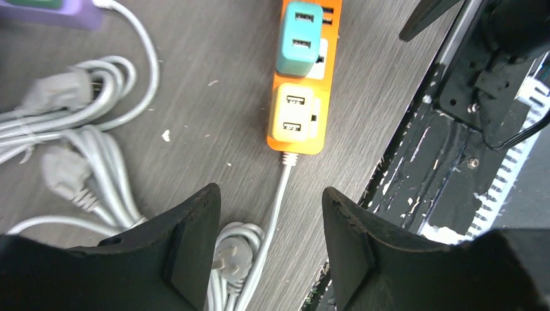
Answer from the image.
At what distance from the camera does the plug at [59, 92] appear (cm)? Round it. 21 centimeters
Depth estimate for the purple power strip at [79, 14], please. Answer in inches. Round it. 9 inches
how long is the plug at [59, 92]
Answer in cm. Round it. 5 centimeters
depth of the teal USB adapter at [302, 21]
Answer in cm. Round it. 19 centimeters
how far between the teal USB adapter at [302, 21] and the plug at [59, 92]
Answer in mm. 184 millimeters
